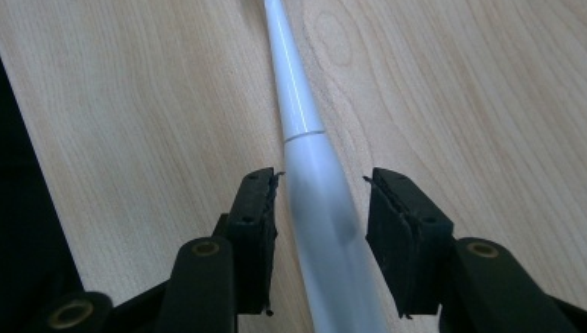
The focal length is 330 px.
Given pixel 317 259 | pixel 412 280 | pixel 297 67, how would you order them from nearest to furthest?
pixel 412 280, pixel 317 259, pixel 297 67

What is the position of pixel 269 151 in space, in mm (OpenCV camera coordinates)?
(-10, -6, 135)

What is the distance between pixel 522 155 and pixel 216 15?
0.140 m

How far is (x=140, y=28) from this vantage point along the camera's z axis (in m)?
0.139

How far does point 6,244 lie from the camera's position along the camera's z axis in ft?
0.477

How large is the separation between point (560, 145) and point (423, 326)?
3.70 inches

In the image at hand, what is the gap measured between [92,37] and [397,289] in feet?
0.492

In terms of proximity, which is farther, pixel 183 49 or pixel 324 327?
pixel 183 49

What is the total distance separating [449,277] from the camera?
68 mm

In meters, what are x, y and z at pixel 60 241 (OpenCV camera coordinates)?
(-0.102, 0.033, 0.144)

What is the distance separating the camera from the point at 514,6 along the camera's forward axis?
141 mm

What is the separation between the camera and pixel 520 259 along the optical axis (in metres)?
0.132

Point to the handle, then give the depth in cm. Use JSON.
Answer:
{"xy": [312, 164], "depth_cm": 9.9}

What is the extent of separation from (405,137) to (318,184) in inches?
2.26

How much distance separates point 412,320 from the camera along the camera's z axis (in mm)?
129

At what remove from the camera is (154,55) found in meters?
0.138

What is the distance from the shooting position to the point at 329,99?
13.7 cm

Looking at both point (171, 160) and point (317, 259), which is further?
point (171, 160)
